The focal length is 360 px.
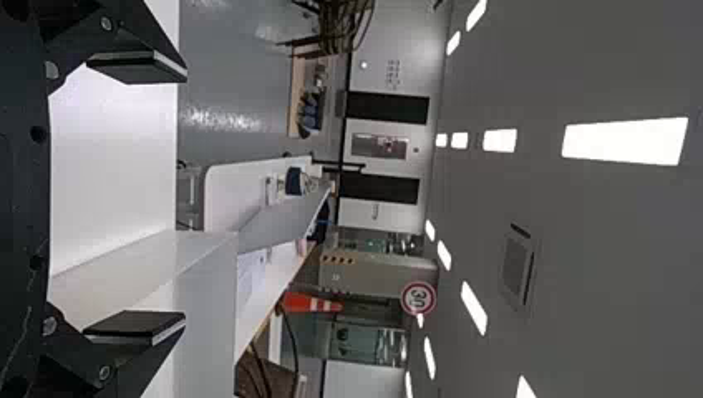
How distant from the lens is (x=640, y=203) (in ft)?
7.181

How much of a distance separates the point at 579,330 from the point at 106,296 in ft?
10.480

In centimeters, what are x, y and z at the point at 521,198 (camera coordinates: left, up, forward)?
(-189.1, -0.5, 399.1)

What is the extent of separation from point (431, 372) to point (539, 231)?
502.5cm

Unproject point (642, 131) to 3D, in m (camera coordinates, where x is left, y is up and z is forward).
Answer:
(-1.806, 0.410, 2.208)

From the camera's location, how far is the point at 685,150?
6.229 feet

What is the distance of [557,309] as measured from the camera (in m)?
2.982

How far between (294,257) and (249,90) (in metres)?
2.053

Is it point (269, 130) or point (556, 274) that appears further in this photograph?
point (269, 130)

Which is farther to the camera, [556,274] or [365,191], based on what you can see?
[365,191]

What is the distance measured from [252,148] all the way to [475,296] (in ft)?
12.405

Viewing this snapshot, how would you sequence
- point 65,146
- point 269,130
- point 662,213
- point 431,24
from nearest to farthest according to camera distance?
point 65,146 → point 662,213 → point 269,130 → point 431,24

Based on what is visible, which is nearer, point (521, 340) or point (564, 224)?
point (564, 224)

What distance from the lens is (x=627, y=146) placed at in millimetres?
2327

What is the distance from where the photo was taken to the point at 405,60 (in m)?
9.930

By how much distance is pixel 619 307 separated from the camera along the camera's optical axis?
2.276 m

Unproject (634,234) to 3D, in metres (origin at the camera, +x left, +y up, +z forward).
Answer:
(-1.758, -0.231, 2.213)

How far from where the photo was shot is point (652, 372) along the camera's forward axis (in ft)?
6.488

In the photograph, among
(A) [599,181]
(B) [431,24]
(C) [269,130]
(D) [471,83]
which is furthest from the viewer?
(B) [431,24]

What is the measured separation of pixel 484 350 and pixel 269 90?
4106 mm

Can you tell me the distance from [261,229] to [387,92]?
31.739 ft

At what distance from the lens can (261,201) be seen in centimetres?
118.1

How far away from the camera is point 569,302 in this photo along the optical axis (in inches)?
111.51
